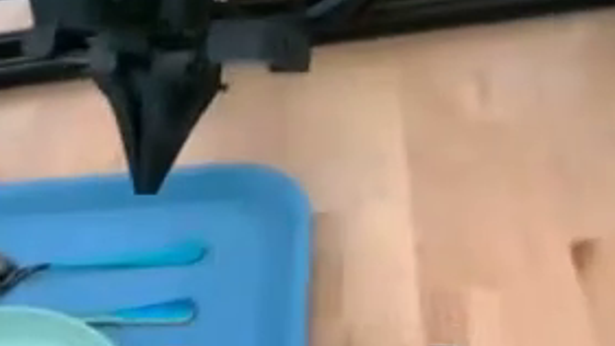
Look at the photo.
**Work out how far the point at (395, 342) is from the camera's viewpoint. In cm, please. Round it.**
Around 42 centimeters.

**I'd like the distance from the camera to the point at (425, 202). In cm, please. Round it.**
Around 49 centimeters.

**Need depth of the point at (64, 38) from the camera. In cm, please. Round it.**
Around 43 centimeters.

